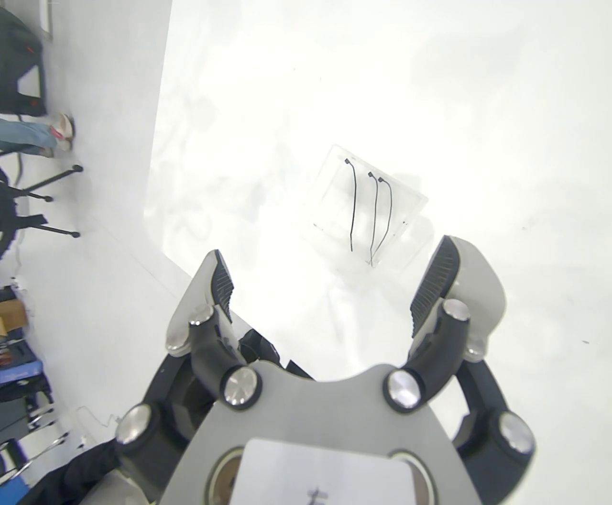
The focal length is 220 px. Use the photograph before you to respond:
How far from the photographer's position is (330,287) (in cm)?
24.8

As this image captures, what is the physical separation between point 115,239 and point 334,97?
7.166 feet

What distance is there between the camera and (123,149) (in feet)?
4.68

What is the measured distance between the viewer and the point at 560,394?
0.18 m

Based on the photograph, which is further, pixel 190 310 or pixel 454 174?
pixel 454 174

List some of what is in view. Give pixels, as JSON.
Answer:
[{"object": "clear flat tray", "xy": [406, 200]}]

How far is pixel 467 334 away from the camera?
2.63 inches

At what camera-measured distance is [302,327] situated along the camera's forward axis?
27.4cm

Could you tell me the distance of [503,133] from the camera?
0.16m

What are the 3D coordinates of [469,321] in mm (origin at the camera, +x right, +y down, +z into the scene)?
(47, 27, 68)

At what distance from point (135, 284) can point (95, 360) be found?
1299 mm

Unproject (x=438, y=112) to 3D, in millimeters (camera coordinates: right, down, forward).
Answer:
(95, -103, 178)

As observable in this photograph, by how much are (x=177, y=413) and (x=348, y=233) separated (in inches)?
7.31

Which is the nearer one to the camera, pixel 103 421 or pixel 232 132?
pixel 232 132

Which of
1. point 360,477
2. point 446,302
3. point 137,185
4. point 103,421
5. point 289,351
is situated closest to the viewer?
point 360,477

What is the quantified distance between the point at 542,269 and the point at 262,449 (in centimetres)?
22.5

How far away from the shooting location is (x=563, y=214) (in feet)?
0.52

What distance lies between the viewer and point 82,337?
2.19 metres
